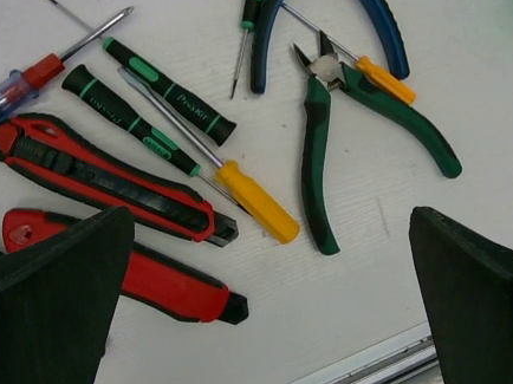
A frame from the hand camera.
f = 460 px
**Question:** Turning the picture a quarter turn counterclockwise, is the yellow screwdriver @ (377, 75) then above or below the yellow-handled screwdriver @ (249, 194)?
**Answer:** above

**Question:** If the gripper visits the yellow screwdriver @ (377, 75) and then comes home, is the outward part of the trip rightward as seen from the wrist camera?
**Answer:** yes

